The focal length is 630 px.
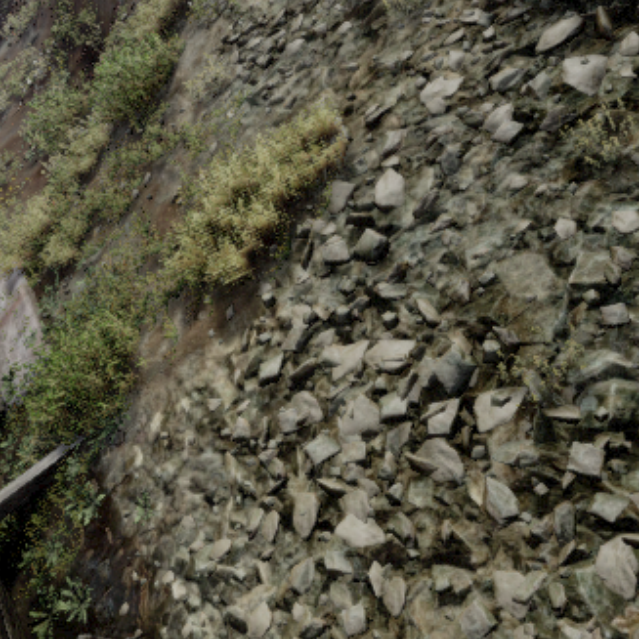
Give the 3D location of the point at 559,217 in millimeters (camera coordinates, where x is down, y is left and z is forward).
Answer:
(-501, -1180, 3309)

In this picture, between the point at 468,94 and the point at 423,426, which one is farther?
the point at 468,94

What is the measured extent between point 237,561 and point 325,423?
0.95 metres

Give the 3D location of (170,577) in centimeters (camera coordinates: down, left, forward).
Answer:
(160, 93, 372)

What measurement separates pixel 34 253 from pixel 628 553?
6.43m

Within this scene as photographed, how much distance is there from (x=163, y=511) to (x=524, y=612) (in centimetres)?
234

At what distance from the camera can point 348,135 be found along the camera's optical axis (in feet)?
14.6

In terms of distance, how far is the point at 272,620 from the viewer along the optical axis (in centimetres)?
325

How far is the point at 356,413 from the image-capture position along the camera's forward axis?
3.45 metres

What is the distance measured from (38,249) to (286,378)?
438 cm

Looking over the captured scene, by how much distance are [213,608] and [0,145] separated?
9501 mm

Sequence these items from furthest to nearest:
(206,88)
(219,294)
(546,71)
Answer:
(206,88) → (219,294) → (546,71)

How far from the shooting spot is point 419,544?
300 cm

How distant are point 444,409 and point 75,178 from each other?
5807mm

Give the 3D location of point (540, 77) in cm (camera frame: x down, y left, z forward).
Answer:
(-136, -122, 374)

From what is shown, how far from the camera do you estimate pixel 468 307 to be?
3.39 metres

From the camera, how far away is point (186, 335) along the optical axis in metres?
4.63

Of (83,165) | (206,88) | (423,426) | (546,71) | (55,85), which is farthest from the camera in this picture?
(55,85)

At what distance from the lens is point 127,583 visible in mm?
3924

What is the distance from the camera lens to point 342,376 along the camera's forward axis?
360 cm

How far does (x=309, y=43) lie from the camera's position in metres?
5.26

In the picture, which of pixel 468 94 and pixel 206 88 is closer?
pixel 468 94
